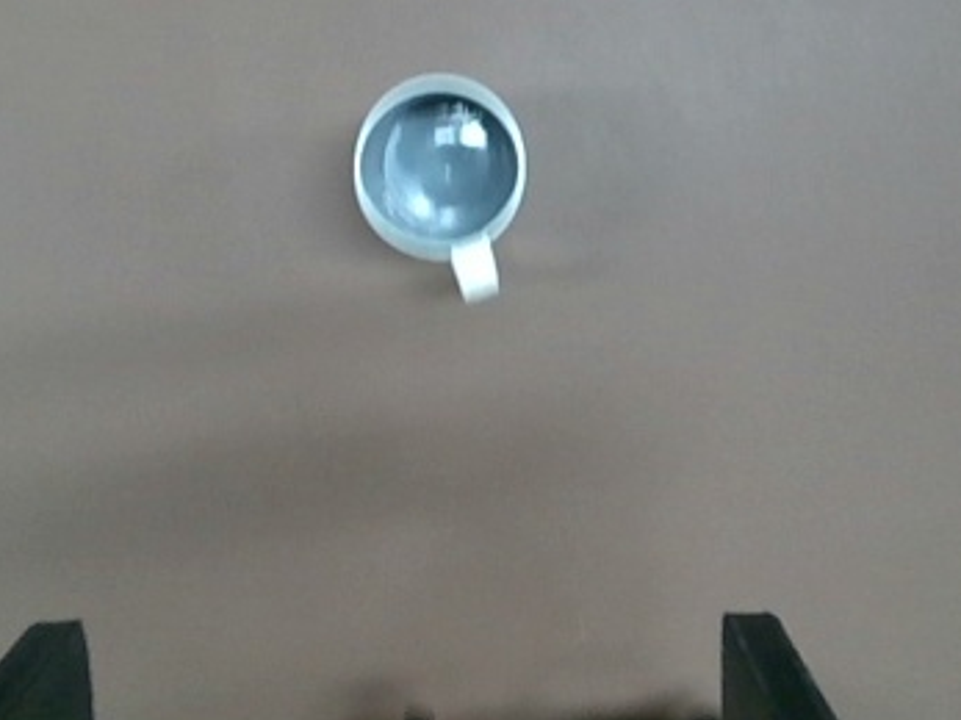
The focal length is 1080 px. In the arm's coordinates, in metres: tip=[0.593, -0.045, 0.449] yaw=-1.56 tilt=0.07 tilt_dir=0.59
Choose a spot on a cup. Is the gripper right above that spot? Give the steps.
Cup: pixel (444, 170)
Going straight down, the gripper lands at: (483, 305)
Gap right in the image ≈ -0.019 m
Gap up in the image ≈ 0.077 m
Image right, in the arm's axes = (cos(yaw), sin(yaw)) = (cos(-1.56), sin(-1.56)) = (0.011, -1.000)
Image up, in the arm's axes = (-sin(yaw), cos(yaw)) = (1.000, 0.011)
Move = gap right × image right + gap up × image up = -0.019 × (0.011, -1.000) + 0.077 × (1.000, 0.011) = (0.077, 0.020) m
Goal = tip + move = (0.593, -0.045) + (0.077, 0.020) = (0.670, -0.025) m
Distance to move = √(0.077² + 0.020²) = 0.080 m
Lined up (within 0.02 m)? 0.080 ≥ 0.02, so no
